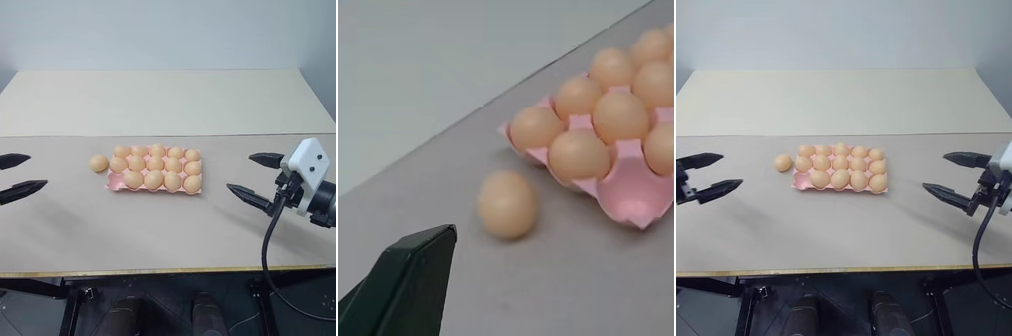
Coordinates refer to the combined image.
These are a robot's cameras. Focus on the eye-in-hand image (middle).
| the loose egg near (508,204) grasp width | 40 millimeters |
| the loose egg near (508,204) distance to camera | 236 millimeters |
